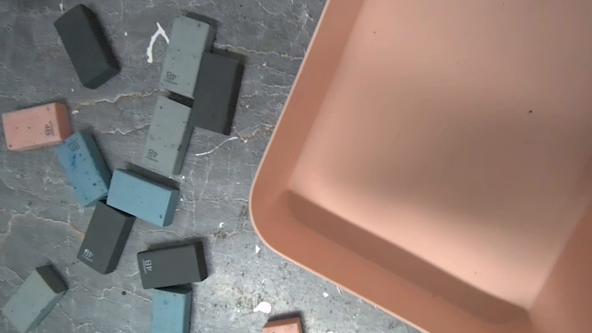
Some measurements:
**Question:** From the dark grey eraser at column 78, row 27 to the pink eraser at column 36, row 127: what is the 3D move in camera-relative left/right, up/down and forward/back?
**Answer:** left: 38 mm, down: 60 mm and forward: 9 mm

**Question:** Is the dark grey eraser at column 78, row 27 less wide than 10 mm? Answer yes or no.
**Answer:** no

